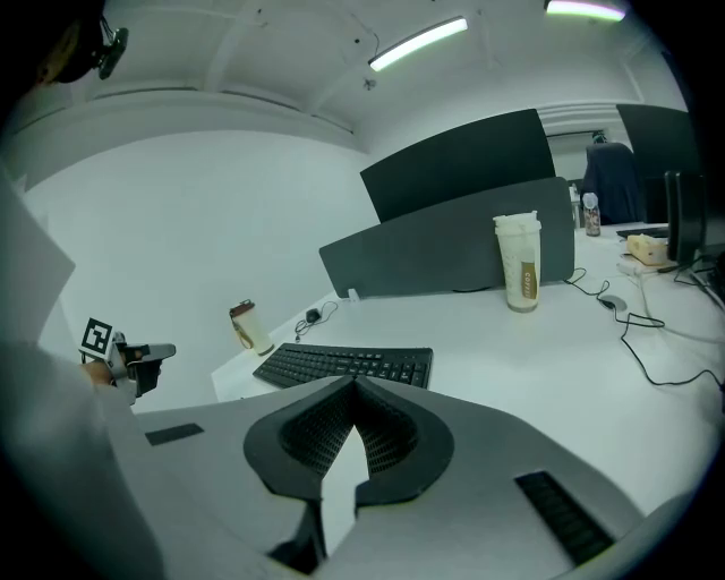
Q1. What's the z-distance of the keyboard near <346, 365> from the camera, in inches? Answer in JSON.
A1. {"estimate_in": 12.6}

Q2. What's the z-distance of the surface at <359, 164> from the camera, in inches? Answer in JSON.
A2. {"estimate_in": 100.8}

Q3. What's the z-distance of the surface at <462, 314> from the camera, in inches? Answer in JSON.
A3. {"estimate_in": 14.4}

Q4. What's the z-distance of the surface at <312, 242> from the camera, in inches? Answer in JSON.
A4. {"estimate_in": 65.8}

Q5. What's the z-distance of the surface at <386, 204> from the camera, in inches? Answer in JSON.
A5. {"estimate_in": 22.6}

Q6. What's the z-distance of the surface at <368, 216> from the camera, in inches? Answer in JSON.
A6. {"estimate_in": 97.4}

